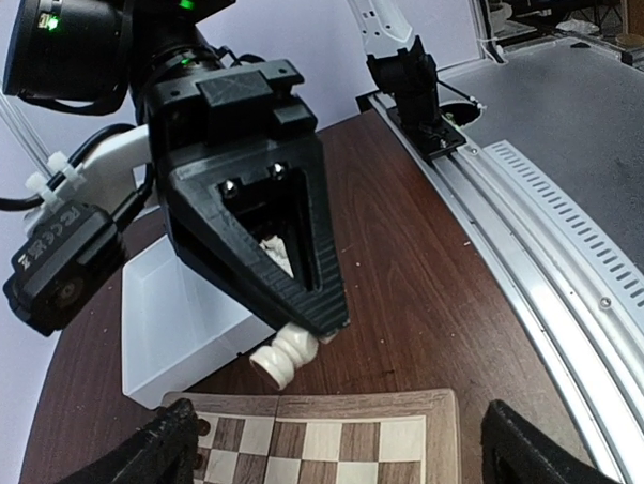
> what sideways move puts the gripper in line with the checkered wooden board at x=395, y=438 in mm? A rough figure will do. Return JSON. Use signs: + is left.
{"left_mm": -39}
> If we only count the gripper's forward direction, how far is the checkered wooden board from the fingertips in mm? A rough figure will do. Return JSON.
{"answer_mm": 84}
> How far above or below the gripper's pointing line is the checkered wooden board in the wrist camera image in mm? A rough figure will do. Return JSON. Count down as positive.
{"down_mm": 135}
